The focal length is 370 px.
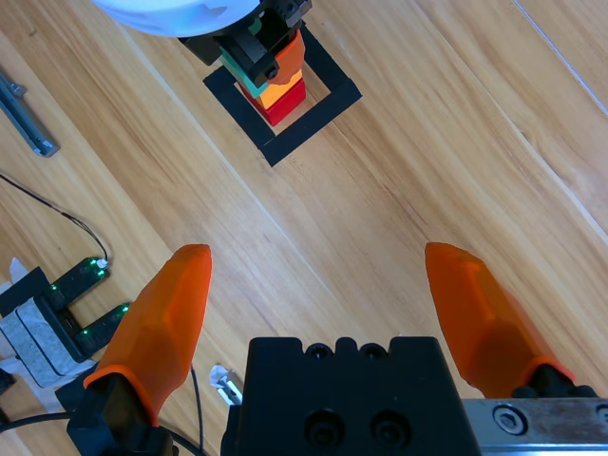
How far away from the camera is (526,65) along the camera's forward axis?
12.65 inches

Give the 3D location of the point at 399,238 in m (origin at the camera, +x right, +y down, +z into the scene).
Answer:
(0.084, 0.003, 0.329)

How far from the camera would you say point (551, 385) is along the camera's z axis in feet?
0.284

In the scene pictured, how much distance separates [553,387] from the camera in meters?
0.086

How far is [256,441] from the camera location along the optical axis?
6.3 centimetres

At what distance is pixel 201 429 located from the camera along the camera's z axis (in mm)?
338

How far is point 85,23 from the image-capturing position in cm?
34.1

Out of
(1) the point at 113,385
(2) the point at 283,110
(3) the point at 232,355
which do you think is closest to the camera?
(1) the point at 113,385

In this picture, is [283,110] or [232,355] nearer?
[283,110]

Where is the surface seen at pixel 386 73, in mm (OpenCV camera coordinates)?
(73, -144, 328)

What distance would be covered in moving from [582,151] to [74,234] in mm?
461

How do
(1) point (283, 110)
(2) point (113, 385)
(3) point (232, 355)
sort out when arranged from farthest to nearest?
(3) point (232, 355) → (1) point (283, 110) → (2) point (113, 385)

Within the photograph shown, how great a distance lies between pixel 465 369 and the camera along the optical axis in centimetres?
11.4

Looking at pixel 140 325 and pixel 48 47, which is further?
pixel 48 47

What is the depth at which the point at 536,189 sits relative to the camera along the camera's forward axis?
0.322 m

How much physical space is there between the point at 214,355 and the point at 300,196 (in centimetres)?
16.4

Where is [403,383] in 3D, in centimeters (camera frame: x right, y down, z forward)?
(2.0, 2.9, 7.4)

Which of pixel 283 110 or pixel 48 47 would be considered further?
pixel 48 47

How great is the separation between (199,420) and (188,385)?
3.4 cm

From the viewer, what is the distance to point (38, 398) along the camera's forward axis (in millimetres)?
345

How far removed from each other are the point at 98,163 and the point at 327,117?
0.215 metres

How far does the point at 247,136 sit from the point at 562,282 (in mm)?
307

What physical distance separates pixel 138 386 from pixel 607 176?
39.1 cm
